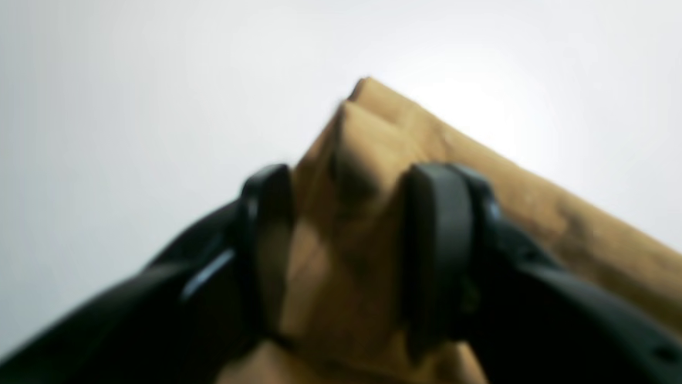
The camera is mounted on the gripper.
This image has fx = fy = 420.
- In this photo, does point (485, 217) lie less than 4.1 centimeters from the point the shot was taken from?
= no
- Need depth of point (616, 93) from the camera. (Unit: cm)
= 17.4
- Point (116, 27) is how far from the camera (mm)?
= 138
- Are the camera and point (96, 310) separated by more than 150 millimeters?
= no
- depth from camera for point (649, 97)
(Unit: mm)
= 177
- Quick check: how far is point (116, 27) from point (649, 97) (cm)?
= 20.7
